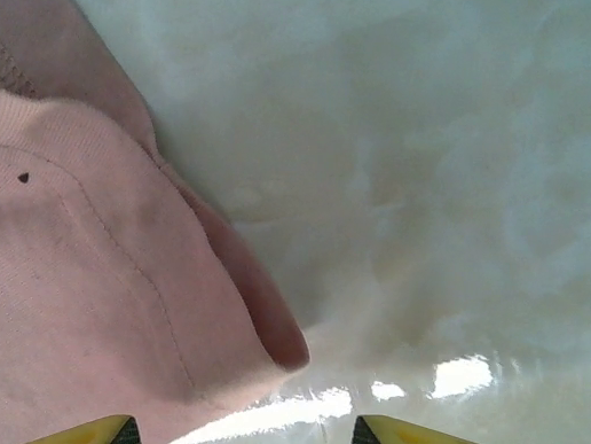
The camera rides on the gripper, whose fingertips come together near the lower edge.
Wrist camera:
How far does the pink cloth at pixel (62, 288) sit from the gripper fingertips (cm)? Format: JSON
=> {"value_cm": 6.0}
